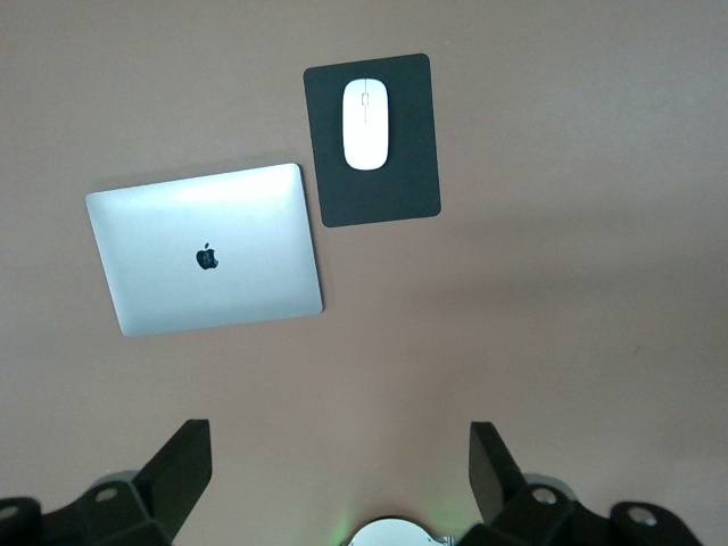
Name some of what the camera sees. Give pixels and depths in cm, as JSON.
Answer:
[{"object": "mouse", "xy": [366, 108], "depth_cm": 55.7}]

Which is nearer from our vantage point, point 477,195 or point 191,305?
point 477,195

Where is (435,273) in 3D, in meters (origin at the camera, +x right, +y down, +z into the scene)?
(0.096, -0.006, 0.626)

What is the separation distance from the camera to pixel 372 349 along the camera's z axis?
0.655m

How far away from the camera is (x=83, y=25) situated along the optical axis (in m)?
0.566

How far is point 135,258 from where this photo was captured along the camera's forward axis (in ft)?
2.056

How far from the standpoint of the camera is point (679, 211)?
596mm

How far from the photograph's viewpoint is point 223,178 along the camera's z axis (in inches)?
23.45

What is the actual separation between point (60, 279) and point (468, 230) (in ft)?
1.956

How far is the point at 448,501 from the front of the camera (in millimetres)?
710

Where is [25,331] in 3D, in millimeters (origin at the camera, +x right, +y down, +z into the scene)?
(-520, 82, 664)

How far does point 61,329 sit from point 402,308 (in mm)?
515

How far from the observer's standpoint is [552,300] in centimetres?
63.0

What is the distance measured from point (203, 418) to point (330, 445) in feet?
0.671

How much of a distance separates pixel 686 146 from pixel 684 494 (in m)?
0.536

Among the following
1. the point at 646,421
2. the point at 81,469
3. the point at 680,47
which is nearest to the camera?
the point at 680,47

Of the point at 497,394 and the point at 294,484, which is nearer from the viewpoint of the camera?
the point at 497,394

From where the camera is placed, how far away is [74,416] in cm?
69.5
